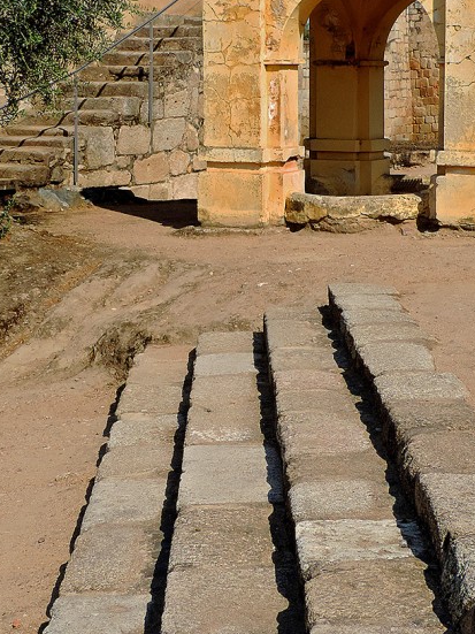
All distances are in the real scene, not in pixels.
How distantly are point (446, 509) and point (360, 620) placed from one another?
2.30 feet

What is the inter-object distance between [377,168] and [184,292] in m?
5.96

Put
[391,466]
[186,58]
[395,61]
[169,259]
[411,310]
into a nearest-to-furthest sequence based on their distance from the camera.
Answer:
[391,466], [411,310], [169,259], [186,58], [395,61]

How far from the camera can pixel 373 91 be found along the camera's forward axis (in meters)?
15.7

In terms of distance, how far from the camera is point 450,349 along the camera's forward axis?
849 cm

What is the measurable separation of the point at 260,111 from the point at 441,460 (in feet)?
25.7

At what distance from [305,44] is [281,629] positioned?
63.9 feet

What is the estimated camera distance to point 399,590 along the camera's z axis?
474 centimetres

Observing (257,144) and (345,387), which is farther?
(257,144)

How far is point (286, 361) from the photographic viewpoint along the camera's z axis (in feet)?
26.8

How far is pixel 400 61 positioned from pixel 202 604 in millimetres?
19925

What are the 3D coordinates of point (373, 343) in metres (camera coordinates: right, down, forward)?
(0.89, 0.17, 7.95)

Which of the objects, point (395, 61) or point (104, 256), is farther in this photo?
point (395, 61)

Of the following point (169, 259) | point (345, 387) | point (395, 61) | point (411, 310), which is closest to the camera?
point (345, 387)

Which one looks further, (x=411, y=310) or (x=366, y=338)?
(x=411, y=310)

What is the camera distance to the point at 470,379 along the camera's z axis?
7759mm

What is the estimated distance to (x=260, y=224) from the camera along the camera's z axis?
1290 cm

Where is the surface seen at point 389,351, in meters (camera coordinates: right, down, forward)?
(0.96, 0.22, 7.69)

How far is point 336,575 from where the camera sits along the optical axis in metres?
4.87

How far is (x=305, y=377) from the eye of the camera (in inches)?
304

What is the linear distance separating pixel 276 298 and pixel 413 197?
315 centimetres

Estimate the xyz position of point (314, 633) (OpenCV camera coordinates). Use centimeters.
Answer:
(27, 112, 439)

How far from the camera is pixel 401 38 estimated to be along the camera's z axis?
77.8 feet
